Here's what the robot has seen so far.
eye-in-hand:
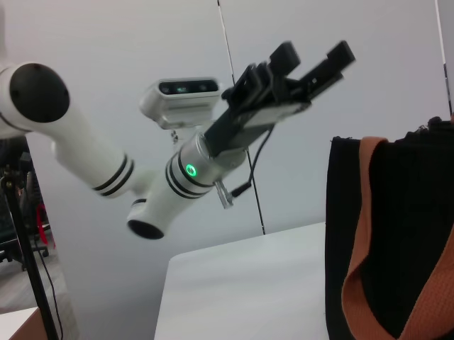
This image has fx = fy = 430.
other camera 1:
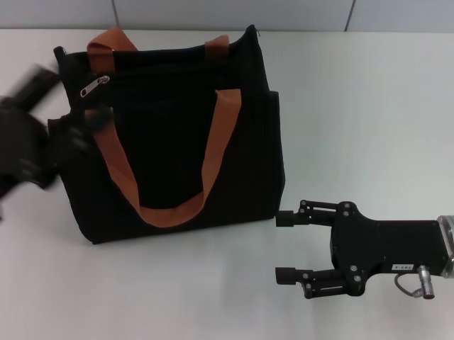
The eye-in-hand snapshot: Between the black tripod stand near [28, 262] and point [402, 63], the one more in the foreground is point [402, 63].
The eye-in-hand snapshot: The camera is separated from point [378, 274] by 306 mm.
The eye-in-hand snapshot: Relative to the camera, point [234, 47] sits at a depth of 805 mm.
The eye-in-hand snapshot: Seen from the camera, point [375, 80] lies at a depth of 849 mm.
